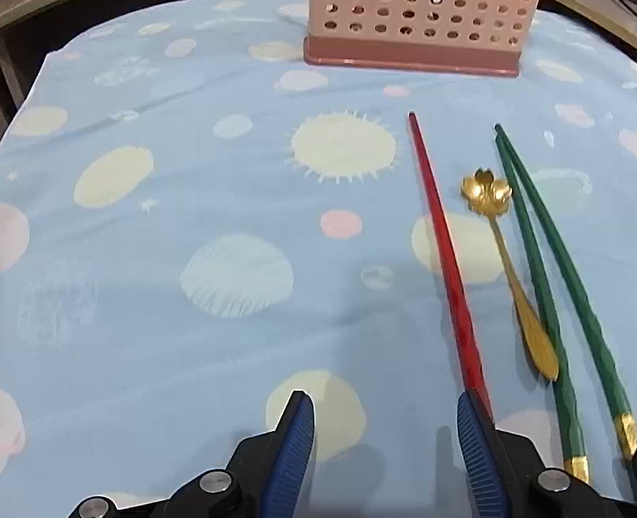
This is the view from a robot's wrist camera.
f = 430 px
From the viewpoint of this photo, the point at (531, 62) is 345 millimetres away.
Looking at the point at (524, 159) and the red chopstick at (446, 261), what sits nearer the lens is the red chopstick at (446, 261).
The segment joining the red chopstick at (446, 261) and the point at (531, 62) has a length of 286 millimetres.
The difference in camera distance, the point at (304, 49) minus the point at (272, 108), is 51 millimetres.
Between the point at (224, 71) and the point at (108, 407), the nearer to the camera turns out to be the point at (108, 407).
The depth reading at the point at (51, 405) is 148 millimetres.
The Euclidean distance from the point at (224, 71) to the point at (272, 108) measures 75 millimetres.
